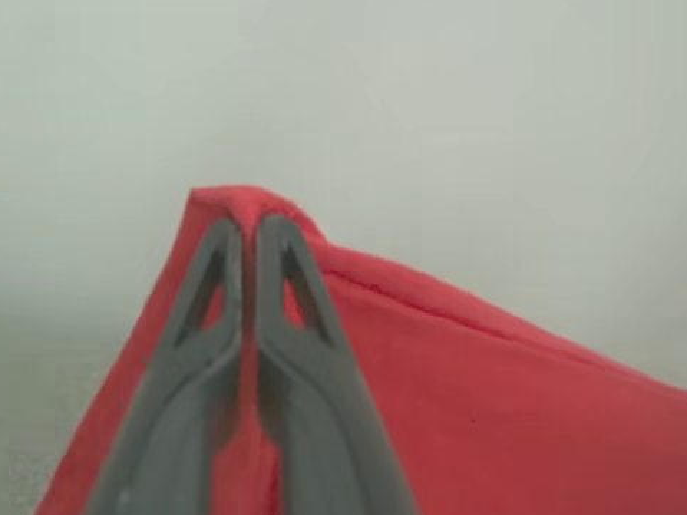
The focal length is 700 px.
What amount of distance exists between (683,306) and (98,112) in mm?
610

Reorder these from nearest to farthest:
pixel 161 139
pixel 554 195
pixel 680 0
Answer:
1. pixel 161 139
2. pixel 680 0
3. pixel 554 195

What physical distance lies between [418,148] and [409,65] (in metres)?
0.075

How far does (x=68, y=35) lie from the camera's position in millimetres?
423

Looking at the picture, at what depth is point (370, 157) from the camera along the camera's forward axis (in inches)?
22.45

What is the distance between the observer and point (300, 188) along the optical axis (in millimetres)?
558

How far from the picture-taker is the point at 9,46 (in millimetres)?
412

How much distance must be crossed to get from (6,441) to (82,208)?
22.0 cm

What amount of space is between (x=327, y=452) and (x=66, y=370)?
35.1cm

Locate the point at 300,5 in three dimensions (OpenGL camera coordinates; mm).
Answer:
(-29, 175, -472)

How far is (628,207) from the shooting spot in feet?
2.355

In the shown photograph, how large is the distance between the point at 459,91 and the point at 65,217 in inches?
12.69

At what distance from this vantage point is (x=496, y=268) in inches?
27.69

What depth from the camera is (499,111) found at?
23.27 inches

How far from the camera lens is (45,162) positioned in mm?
466

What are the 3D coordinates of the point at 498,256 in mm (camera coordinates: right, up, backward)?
(146, 3, -693)

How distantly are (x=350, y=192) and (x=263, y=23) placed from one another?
167 millimetres

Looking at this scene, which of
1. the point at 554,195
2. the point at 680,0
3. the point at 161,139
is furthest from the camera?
the point at 554,195

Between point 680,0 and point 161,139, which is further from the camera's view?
point 680,0

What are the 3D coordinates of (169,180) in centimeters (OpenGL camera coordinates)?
(-13.0, 5.9, -51.2)

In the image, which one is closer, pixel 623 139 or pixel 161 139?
pixel 161 139

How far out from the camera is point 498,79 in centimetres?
57.3

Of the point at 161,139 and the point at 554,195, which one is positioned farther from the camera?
the point at 554,195
